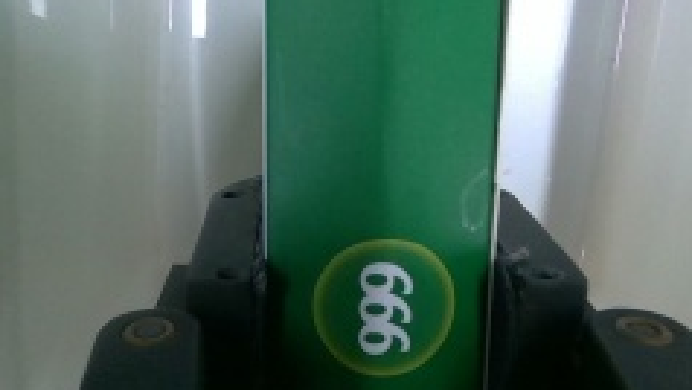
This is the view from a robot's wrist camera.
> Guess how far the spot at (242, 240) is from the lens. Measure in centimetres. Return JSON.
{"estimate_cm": 8.8}
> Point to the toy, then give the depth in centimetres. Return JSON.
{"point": null, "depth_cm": null}
